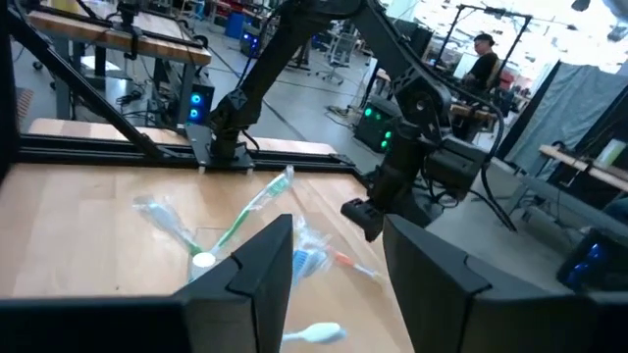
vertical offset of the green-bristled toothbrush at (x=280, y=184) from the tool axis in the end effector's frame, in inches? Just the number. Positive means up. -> -3.8
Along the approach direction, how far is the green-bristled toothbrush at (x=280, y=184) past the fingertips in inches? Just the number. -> 10.6
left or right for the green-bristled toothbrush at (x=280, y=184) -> left
